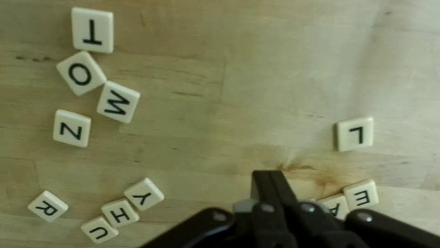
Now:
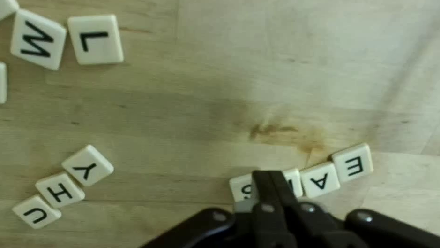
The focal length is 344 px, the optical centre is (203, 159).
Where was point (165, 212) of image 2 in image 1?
hidden
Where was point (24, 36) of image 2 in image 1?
[108, 100]
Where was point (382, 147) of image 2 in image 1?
[386, 183]
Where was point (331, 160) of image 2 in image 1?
[342, 192]
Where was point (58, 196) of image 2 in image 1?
[118, 217]
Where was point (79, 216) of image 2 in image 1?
[133, 234]
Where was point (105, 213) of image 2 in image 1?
[154, 231]
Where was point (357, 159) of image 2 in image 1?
[365, 192]
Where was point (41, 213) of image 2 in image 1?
[103, 231]
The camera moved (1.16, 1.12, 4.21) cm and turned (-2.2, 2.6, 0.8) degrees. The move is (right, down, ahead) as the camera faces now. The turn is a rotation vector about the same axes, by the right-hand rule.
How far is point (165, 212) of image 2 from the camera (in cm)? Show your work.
Same point in image 1: hidden, so can't triangulate
Estimated depth ≈ 19.9 cm
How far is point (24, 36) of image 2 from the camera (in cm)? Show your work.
Same point in image 1: (108, 100)
Lens distortion: small
Without the rotation = (108, 100) rotated by (2.2, -2.6, -0.8) degrees = (89, 87)
Parallax in x = 89 - 24 = 65 px
Pixels from centre = 89 - 203 = -114 px
Depth = (focal length · move right - pixels from centre · move ahead) / parallax = (344 · 1.16 - (-114) · 4.21) / 65 = (399.04 - (-479.94)) / 65 = 878.98 / 65 = 13.5 cm
